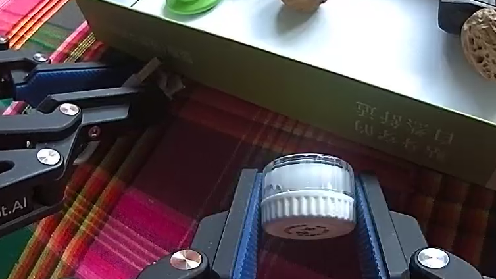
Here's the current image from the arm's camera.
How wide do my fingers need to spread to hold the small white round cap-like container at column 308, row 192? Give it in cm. 2.5 cm
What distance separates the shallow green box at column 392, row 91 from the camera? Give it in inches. 4.7 in
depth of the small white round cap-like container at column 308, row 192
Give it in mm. 103 mm
